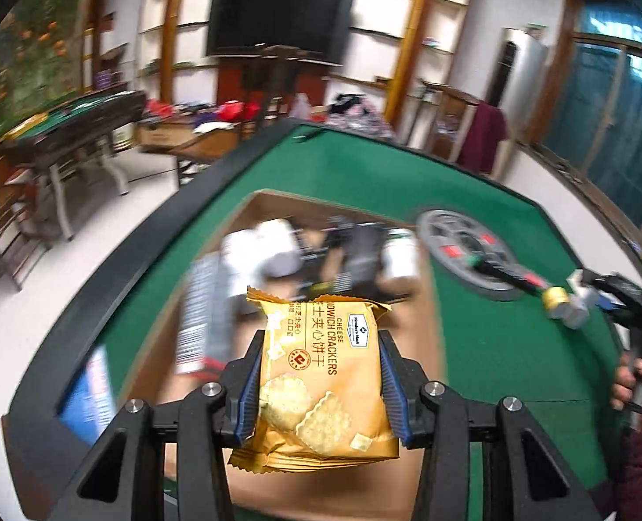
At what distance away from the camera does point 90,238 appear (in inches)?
47.04

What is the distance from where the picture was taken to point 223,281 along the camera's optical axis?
0.642 ft

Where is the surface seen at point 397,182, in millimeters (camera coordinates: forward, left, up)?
(506, -151, 155)

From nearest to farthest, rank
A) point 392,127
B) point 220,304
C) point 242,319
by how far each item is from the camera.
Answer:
point 220,304 → point 242,319 → point 392,127

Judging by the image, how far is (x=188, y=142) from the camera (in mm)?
1177

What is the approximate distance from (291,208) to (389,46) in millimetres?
2185

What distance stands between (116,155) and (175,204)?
8.985 ft

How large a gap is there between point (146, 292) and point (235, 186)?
8.74 inches

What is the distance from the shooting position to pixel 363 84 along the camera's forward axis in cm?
187.9

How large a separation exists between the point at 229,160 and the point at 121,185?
1.696m

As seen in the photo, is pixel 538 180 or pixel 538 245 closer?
pixel 538 245

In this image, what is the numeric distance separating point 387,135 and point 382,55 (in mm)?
730

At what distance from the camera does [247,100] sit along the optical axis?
874mm

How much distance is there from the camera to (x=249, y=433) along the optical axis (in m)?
0.069

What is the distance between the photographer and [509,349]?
0.246 metres

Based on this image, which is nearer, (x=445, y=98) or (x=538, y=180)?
(x=445, y=98)

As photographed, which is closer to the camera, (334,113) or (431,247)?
(431,247)

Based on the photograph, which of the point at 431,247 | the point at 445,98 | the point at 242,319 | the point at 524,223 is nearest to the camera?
the point at 242,319

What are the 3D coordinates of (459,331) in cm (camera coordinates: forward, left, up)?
(25.6, -14.9, -7.6)

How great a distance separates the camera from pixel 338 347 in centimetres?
10.0

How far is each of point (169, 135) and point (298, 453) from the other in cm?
259.4

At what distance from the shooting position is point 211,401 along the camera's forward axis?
6.7 centimetres

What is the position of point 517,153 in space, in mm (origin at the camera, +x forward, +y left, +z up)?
(1629, -1588, 881)
